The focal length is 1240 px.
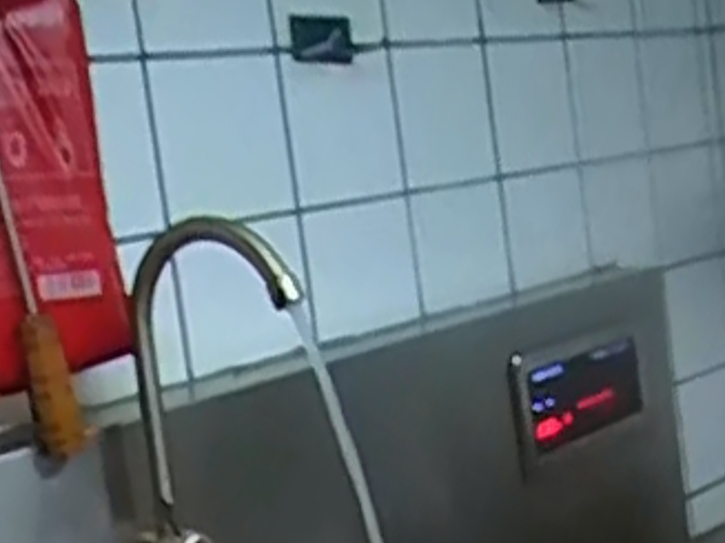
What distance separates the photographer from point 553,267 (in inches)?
48.49

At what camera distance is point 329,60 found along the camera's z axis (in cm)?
103.4

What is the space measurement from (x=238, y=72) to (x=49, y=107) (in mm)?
238

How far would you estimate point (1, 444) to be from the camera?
34.60 inches

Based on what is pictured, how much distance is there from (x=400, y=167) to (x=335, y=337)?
0.617ft

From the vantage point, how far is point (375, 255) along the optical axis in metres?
1.089

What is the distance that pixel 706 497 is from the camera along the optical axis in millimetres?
1414

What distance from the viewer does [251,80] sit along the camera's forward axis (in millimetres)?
1042

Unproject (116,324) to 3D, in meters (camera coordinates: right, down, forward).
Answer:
(-0.174, 0.038, 0.878)

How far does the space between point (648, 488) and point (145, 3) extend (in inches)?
28.85

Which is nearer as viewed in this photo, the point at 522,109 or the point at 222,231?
the point at 222,231

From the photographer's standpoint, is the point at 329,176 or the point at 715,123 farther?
the point at 715,123

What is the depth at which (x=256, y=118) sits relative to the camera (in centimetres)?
106.2

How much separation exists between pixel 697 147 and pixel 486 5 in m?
0.288

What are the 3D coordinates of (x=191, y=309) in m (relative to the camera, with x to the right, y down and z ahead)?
(-0.134, 0.030, 0.979)

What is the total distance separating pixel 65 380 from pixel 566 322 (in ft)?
1.804

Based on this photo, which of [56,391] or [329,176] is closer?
[56,391]

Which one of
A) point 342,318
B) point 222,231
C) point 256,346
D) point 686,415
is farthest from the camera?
point 686,415

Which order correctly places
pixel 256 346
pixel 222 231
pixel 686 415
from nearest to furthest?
pixel 222 231 → pixel 256 346 → pixel 686 415

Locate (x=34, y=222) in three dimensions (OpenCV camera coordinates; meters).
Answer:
(-0.221, -0.033, 0.837)

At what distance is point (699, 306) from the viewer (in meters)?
1.403

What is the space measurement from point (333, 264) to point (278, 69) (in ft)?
0.564

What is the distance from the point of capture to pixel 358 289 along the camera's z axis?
3.577 ft
